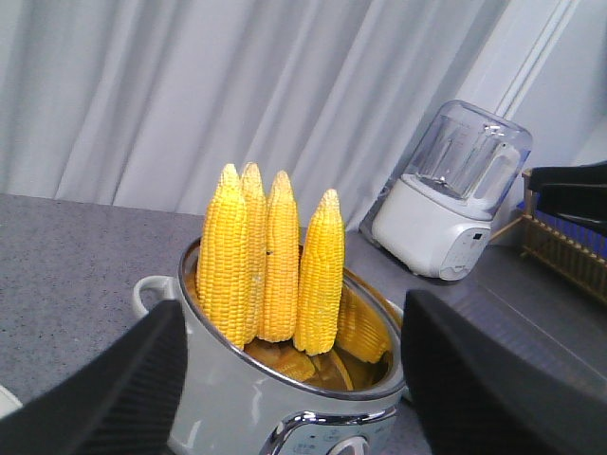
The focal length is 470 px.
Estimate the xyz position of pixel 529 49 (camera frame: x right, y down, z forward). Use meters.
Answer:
(0.536, -0.359, 1.073)

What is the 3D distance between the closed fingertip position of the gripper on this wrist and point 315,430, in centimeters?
26.3

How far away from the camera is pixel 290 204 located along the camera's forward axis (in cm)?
50.6

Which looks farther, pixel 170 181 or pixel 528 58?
pixel 528 58

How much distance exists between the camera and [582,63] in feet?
3.971

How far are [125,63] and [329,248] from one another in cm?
38.4

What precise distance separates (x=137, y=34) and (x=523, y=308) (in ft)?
3.260

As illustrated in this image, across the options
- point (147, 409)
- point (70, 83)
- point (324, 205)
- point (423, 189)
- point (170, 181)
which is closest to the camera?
point (147, 409)

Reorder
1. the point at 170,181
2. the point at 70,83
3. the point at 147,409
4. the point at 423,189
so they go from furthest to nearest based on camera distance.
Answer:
the point at 423,189, the point at 170,181, the point at 70,83, the point at 147,409

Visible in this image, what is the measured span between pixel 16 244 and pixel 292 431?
421 mm

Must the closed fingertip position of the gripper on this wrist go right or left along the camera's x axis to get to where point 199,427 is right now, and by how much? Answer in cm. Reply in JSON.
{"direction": "left", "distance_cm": 7.2}

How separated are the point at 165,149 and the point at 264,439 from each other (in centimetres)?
50.2

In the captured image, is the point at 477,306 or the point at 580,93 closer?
the point at 477,306

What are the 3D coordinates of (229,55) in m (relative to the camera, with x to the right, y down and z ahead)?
(-0.096, -0.232, 0.715)

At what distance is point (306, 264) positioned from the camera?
1.648ft

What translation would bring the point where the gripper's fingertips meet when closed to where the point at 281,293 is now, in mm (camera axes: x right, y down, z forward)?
(-13, 60, 369)

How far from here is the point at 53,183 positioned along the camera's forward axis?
68.6cm

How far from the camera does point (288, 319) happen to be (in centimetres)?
49.2

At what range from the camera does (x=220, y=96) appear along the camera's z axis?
74.8 cm

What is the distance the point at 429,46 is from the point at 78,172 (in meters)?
0.665

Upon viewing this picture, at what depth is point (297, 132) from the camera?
88.2 centimetres

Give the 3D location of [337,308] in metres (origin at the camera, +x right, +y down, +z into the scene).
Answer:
(0.048, 0.111, 0.513)

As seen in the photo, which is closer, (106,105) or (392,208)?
(106,105)

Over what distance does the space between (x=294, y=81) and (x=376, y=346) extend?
0.497 metres

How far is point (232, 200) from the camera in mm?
423

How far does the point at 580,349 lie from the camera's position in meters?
1.018

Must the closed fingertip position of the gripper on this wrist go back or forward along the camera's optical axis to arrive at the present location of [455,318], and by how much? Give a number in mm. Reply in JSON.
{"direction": "back", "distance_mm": 20}
